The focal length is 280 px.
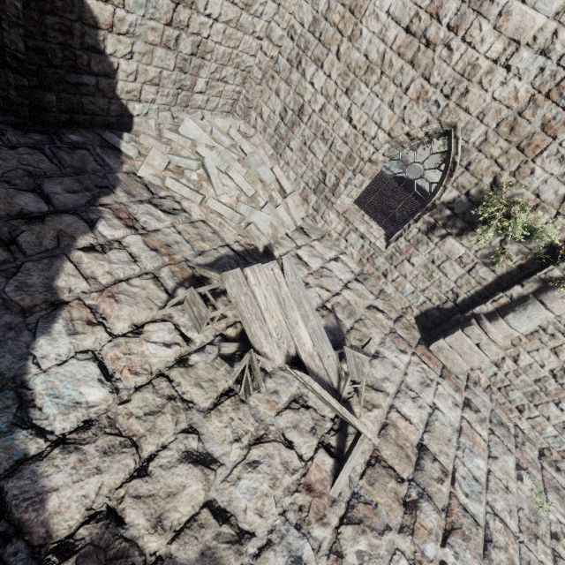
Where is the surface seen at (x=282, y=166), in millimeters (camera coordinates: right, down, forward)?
(-14, -3766, 9164)

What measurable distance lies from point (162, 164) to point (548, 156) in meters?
8.12

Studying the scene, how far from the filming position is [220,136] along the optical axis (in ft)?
24.4

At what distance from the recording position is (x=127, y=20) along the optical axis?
547 cm

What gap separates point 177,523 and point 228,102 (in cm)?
989

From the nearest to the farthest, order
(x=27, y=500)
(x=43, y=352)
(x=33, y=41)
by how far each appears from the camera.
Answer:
1. (x=27, y=500)
2. (x=43, y=352)
3. (x=33, y=41)

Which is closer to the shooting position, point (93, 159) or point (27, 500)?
point (27, 500)

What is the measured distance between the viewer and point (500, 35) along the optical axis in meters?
5.41

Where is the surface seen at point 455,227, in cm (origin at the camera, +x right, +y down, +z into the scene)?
(430, -137, 700)

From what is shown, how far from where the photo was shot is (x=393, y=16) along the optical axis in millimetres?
6285

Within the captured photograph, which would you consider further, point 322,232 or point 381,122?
point 322,232

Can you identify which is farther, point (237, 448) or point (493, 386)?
point (493, 386)

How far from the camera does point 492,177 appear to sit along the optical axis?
20.5 feet

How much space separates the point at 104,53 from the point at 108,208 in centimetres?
317

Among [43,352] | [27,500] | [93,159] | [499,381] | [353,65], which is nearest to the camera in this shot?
[27,500]

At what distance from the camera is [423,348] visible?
7715 mm

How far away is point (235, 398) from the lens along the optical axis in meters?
4.43

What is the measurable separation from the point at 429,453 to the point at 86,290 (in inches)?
271

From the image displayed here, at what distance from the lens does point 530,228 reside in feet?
20.4

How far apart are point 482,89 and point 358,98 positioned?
2.70 metres

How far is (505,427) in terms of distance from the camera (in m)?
7.39

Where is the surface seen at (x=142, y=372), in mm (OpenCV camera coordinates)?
(-1999, 1280, 4035)

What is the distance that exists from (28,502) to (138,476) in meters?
0.98
